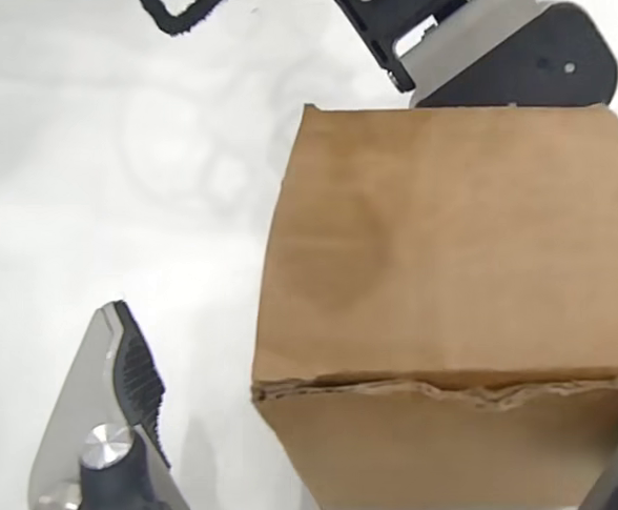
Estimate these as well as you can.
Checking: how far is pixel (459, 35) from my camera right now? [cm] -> About 12.9 cm.
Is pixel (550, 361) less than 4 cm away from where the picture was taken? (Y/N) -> N.
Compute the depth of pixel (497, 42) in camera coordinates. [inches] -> About 5.0 in.
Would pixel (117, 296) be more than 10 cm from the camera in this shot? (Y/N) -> Y.
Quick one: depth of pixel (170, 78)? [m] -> About 0.296 m.
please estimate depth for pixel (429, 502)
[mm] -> About 120 mm.
